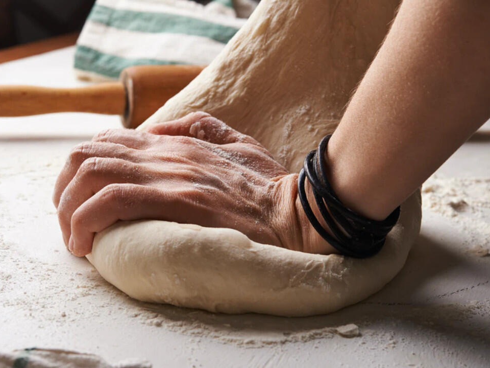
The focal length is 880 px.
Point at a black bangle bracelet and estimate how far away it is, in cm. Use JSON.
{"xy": [339, 214], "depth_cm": 53.8}
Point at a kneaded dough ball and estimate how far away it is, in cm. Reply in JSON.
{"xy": [243, 268], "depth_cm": 52.2}
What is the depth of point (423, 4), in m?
0.467
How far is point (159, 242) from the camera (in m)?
0.523
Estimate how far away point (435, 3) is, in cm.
46.0
